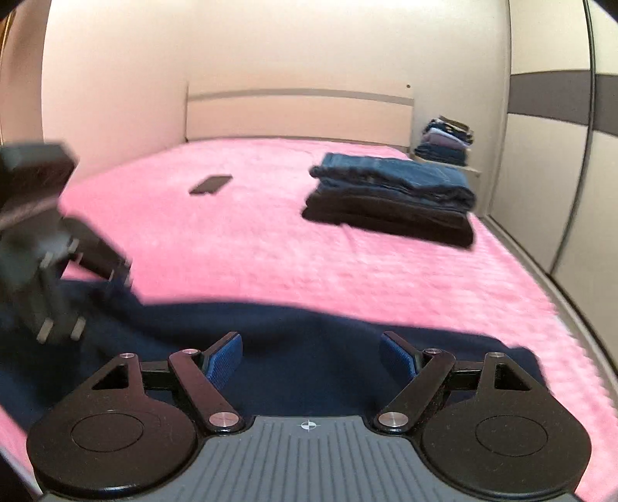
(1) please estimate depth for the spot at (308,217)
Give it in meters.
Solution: 0.579 m
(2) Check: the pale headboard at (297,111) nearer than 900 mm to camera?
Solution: no
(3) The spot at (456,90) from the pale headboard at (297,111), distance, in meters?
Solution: 1.103 m
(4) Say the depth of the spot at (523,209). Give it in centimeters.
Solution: 136.5 cm
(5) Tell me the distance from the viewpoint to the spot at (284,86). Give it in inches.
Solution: 63.6 in
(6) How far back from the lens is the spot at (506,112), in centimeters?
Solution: 140.8 cm
